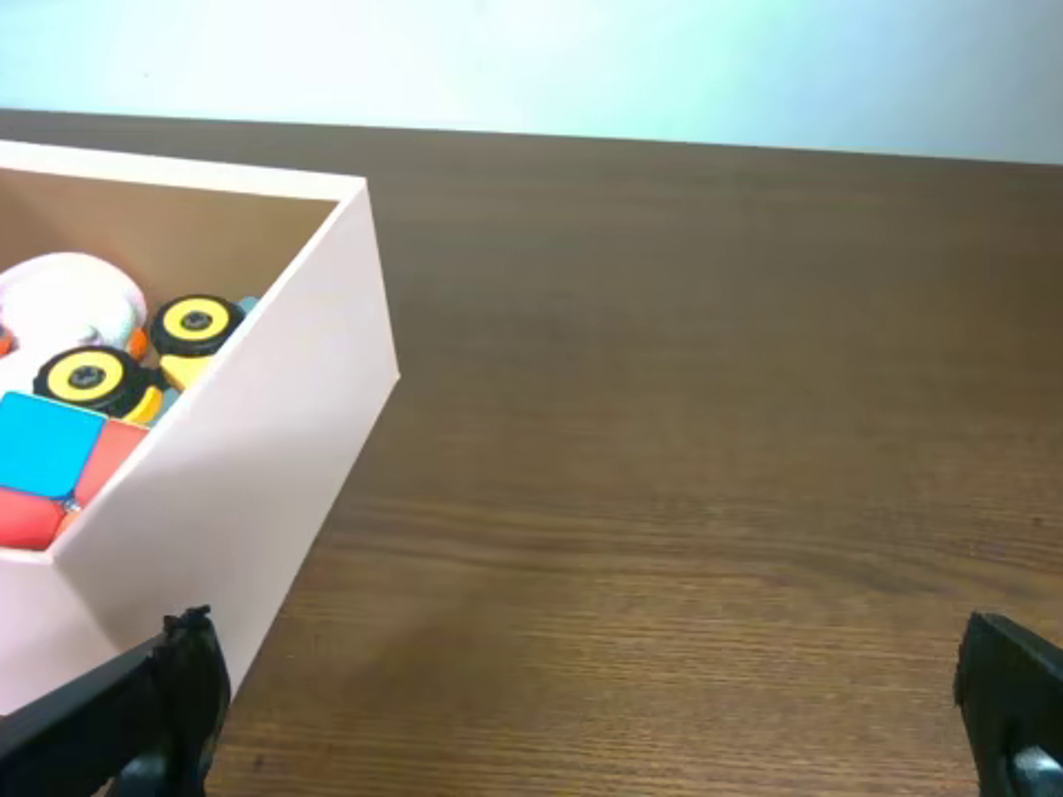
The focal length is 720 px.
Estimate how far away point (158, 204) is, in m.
0.30
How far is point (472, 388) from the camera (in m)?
0.34
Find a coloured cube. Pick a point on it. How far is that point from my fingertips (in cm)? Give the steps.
Where the fingertips would meet: at (572, 659), depth: about 9.5 cm
Coloured cube: at (32, 454), depth: about 18.1 cm
Forward = object depth - fingertip depth = 18.1 - 9.5 = 8.6 cm
Right of the fingertips: about -13.8 cm
Down from the fingertips: about -2.0 cm
Total distance = sqrt(forward^2 + right^2 + down^2) = sqrt(8.6^2 + (-13.8)^2 + (-2.0)^2) = 16.4 cm
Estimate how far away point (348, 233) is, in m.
0.27
